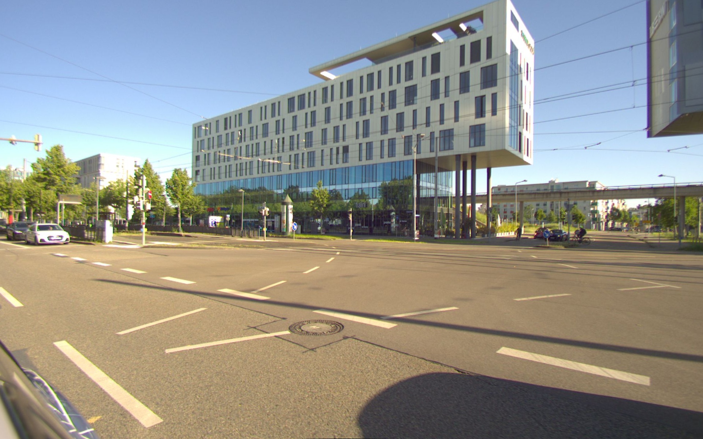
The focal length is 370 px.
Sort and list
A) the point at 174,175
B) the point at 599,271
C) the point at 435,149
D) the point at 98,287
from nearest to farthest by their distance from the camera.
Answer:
the point at 98,287 → the point at 599,271 → the point at 174,175 → the point at 435,149

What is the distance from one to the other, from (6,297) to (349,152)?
53.0 meters

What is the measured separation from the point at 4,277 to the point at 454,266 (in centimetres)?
1314

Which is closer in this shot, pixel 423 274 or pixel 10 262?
pixel 423 274

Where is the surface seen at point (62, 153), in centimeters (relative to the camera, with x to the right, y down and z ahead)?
(-2588, -578, 3330)

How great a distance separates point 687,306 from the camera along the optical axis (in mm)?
6399

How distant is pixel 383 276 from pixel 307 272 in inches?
91.6

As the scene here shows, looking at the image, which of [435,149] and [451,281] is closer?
[451,281]

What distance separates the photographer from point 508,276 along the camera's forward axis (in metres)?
10.1

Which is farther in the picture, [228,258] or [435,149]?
[435,149]

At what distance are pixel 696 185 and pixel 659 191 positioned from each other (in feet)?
12.2

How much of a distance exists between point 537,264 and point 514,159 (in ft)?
134

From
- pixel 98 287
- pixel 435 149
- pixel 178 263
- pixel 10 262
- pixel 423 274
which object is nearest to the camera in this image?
pixel 98 287

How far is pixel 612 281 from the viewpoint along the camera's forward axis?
30.2ft

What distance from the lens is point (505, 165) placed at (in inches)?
2145

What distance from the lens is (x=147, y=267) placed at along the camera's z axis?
12.3m

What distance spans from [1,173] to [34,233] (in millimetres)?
32506

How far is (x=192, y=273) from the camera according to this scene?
10906 millimetres

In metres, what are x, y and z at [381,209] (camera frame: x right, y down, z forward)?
(5.32, -1.36, 54.42)

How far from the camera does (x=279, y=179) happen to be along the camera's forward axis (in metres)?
69.2

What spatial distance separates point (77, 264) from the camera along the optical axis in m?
13.3

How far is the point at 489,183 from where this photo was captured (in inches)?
2246

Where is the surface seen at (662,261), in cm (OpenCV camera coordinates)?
(1303, 174, 1501)
